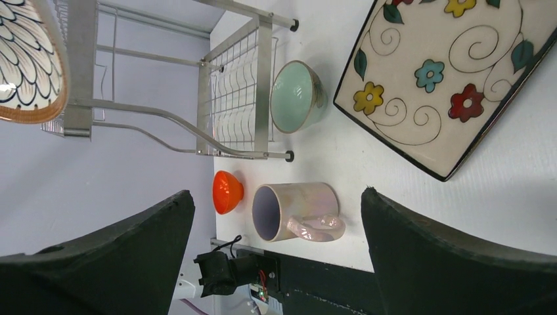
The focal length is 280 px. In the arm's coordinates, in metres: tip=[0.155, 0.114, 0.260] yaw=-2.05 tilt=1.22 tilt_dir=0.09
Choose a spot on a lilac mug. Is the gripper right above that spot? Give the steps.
Lilac mug: at (295, 208)
Spot straight below the gripper: (482, 181)
Gap right in the picture ≈ -0.198 m
Gap up in the picture ≈ -0.042 m
Picture right, in the arm's axes = (cos(yaw), sin(yaw)) = (cos(-2.05), sin(-2.05)) = (-0.461, -0.887)
Picture up, in the arm's axes = (-sin(yaw), cos(yaw)) = (0.887, -0.461)
Move = gap right * picture right + gap up * picture up = -0.198 * (-0.461, -0.887) + (-0.042) * (0.887, -0.461) = (0.054, 0.195) m
Goal = tip + move = (0.155, 0.114) + (0.054, 0.195) = (0.209, 0.309) m
Distance to move = sqrt(0.054^2 + 0.195^2) = 0.202 m
Lined up (within 0.02 m)? 0.202 >= 0.02, so no
